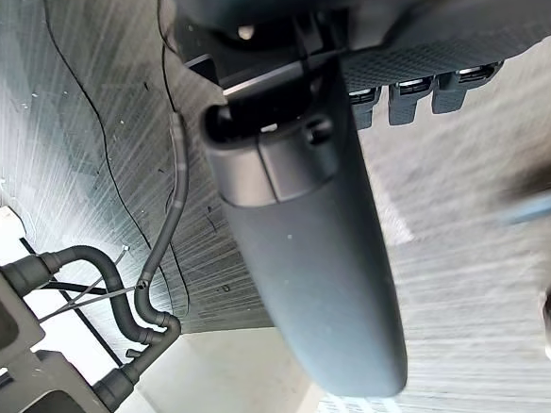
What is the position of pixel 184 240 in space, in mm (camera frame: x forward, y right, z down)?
(1022, -326, 125)

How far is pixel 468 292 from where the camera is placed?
674 mm

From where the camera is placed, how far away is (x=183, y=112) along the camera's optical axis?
81.9 cm

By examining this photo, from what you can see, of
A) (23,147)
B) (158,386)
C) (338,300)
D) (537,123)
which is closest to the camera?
(338,300)

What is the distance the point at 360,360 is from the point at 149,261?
1084 mm

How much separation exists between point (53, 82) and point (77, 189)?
1.388 ft

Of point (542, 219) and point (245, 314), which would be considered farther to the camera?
point (245, 314)

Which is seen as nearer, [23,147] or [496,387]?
[496,387]

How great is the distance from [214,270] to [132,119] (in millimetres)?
568

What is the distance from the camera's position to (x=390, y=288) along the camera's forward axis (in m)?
0.059

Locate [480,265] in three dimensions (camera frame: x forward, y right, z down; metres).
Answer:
(0.639, 0.470, 0.135)

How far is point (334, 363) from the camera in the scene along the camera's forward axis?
65 mm

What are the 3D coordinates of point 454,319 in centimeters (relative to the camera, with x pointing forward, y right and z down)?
(71.3, 45.7, 28.8)

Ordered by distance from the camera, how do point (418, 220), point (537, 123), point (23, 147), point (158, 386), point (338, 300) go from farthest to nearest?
1. point (23, 147)
2. point (158, 386)
3. point (418, 220)
4. point (537, 123)
5. point (338, 300)

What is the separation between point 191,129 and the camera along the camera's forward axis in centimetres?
83.0

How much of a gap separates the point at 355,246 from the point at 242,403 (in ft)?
2.893

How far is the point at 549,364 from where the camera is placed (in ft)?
2.150

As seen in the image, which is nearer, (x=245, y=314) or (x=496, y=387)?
(x=496, y=387)

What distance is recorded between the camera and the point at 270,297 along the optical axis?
0.202 feet

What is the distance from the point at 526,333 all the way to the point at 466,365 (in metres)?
0.179

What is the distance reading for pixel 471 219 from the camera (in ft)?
2.012

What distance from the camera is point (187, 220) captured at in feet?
3.207

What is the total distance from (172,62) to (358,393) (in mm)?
877
